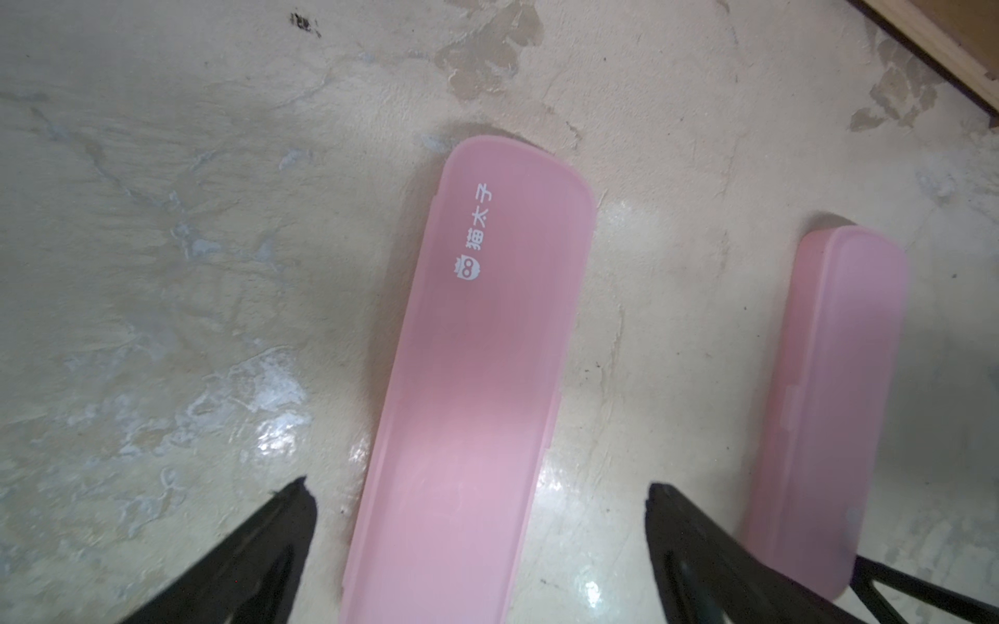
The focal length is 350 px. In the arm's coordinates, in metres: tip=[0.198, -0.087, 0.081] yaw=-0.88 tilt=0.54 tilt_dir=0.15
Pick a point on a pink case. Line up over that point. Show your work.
Pink case: pixel (466, 425)
Where the gripper would land: (449, 431)
Error right in the picture ≈ 0.008 m
Error up in the picture ≈ 0.001 m
Picture right, in the arm's axes = (cos(yaw), sin(yaw)) = (cos(-0.88), sin(-0.88)) = (0.637, -0.771)
Picture up, in the arm's axes = (-sin(yaw), cos(yaw)) = (0.771, 0.637)
Move = error right * picture right + error up * picture up = 0.008 * (0.637, -0.771) + 0.001 * (0.771, 0.637) = (0.006, -0.006) m
Goal = tip + move = (0.198, -0.087) + (0.006, -0.006) = (0.204, -0.093) m
Distance to move = sqrt(0.006^2 + (-0.006)^2) = 0.008 m
Lined up already (within 0.02 m)? 0.008 < 0.02, so yes
